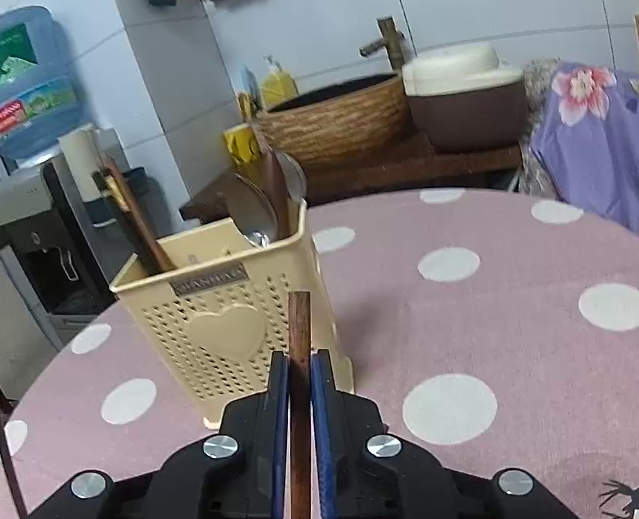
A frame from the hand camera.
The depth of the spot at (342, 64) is 46 inches.
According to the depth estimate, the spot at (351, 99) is 32 inches from the camera.
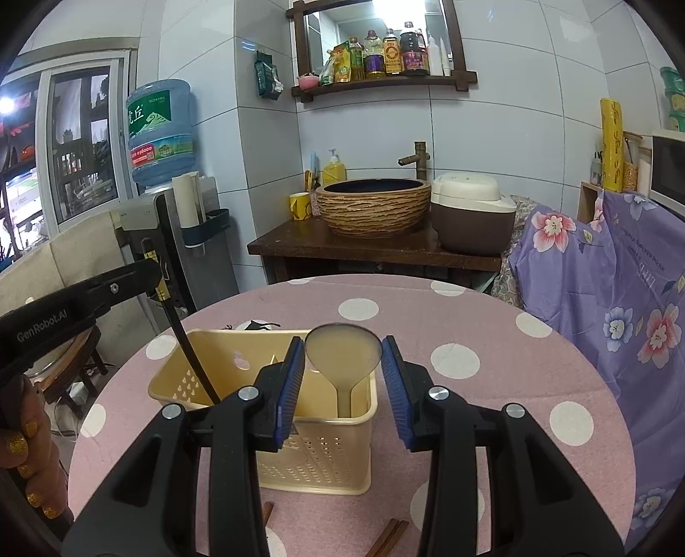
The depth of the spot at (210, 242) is 35 inches.
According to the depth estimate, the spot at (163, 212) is 26 inches from the camera.
